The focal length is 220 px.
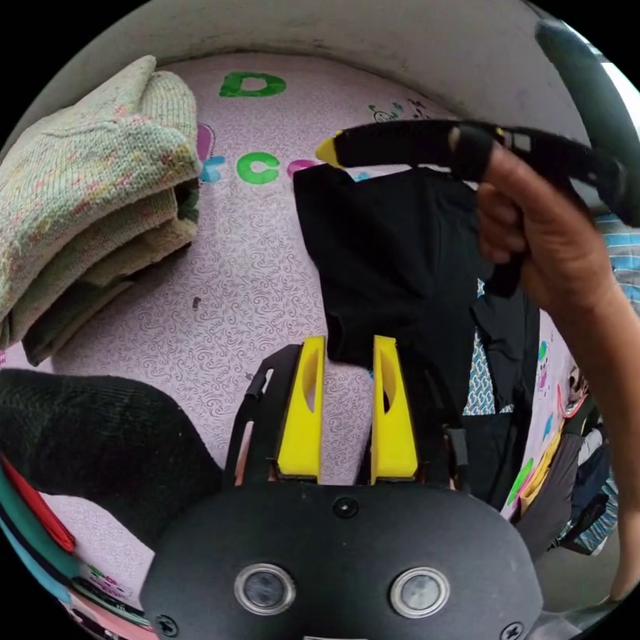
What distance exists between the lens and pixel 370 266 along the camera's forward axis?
0.211 m

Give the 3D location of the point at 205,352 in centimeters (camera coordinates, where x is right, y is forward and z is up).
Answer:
(-9.7, 17.1, -2.6)

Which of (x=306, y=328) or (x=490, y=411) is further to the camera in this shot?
(x=490, y=411)

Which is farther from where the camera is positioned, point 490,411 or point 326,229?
point 490,411

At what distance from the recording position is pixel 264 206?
19.4 centimetres

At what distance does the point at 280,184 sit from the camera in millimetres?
200

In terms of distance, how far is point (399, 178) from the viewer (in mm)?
237

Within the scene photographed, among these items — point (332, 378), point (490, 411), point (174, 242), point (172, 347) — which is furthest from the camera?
point (490, 411)

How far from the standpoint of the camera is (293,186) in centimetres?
20.2

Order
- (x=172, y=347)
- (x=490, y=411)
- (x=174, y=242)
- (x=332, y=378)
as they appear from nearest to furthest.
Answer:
(x=174, y=242) < (x=172, y=347) < (x=332, y=378) < (x=490, y=411)

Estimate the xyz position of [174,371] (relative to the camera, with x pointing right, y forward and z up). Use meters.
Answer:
(-0.126, 0.162, -0.041)

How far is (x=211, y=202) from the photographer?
0.591 feet

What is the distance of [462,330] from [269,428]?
277mm

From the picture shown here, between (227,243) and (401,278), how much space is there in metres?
0.172

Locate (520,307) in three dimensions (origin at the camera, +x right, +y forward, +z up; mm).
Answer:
(383, 308, 35)

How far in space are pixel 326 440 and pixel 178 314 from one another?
0.180 m

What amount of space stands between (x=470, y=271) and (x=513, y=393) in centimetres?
24.8

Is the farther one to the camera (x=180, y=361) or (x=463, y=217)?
(x=463, y=217)

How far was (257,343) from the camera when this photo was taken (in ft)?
0.602

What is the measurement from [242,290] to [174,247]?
0.067 m

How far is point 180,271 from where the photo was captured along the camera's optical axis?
0.169 m

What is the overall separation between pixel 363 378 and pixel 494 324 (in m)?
0.233

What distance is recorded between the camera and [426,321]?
0.227m
